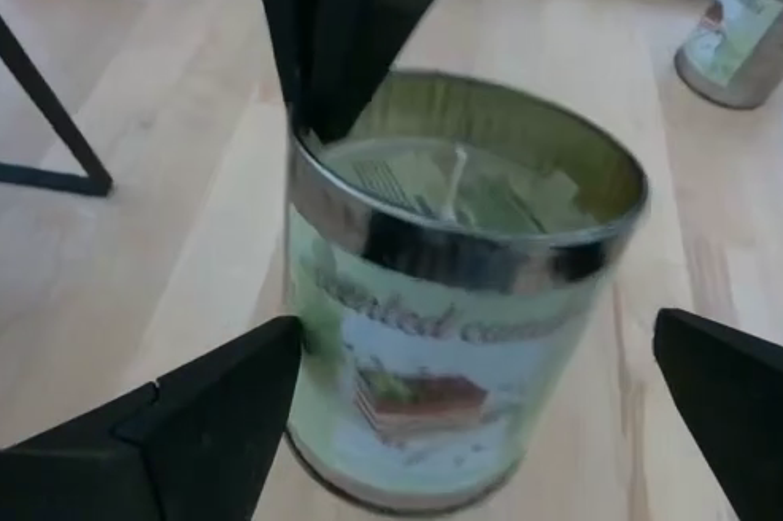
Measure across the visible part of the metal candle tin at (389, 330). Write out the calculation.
Physical size: about 11.0 cm
Opposite edges: (317, 478), (507, 90)
Size in pixels = sqrt((507 - 317)^2 + (478 - 90)^2) = 432 px
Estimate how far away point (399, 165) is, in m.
0.133
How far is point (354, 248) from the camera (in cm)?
8.7
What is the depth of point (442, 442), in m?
0.110
